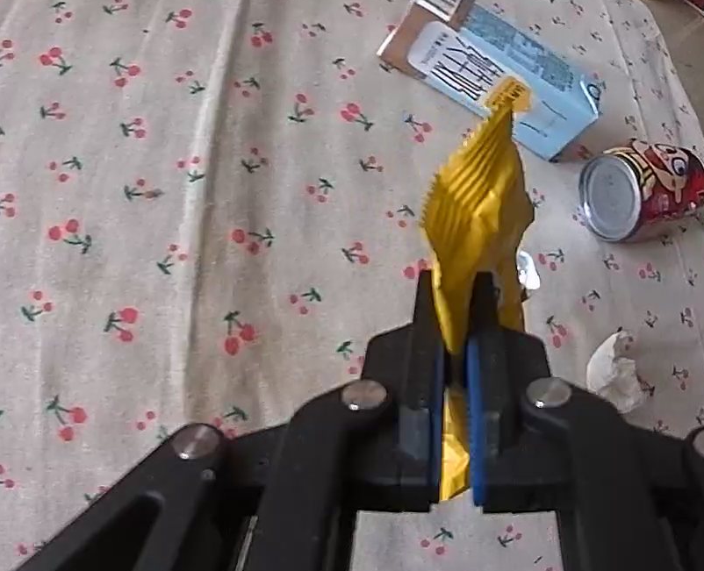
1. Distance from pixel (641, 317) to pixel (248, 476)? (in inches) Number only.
11.0
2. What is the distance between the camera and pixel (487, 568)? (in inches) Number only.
8.3
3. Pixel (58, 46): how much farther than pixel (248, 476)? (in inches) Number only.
5.4
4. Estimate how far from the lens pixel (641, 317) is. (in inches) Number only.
11.3
